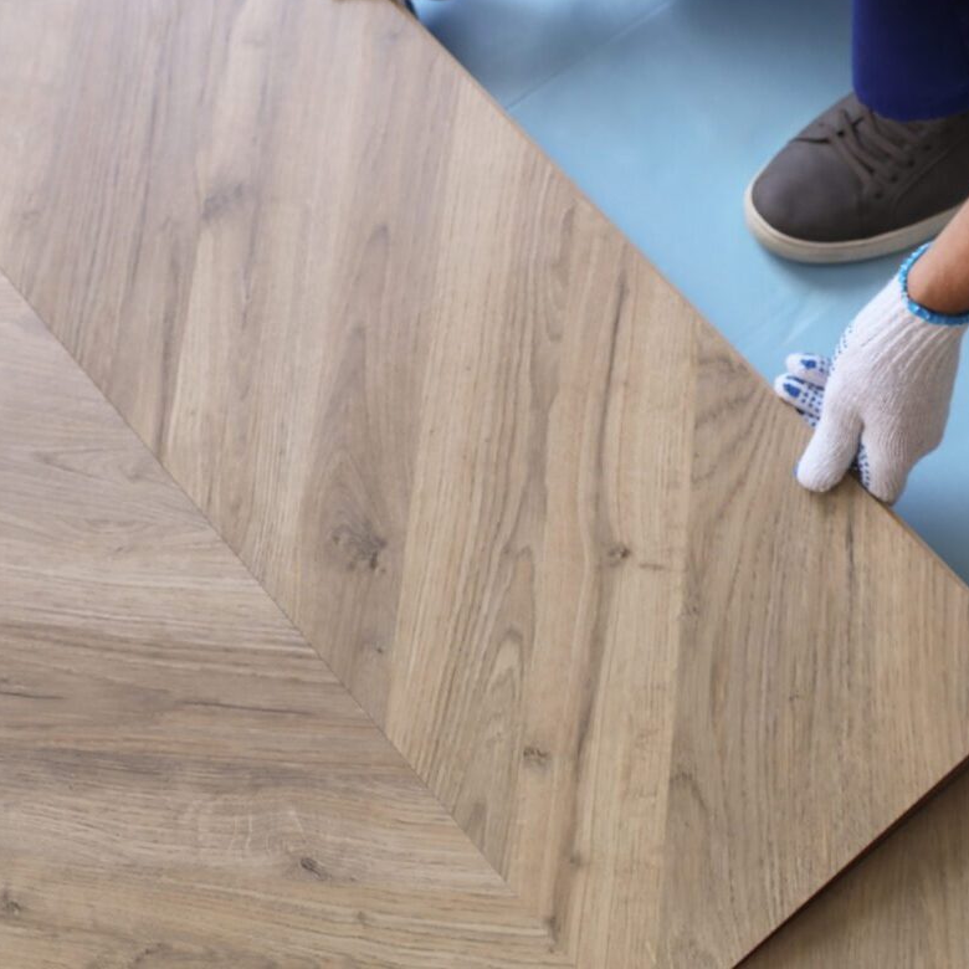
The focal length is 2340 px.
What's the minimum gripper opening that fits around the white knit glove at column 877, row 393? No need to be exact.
About 0.1 m, judging by the image.
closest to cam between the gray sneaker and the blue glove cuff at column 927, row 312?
That's the blue glove cuff.
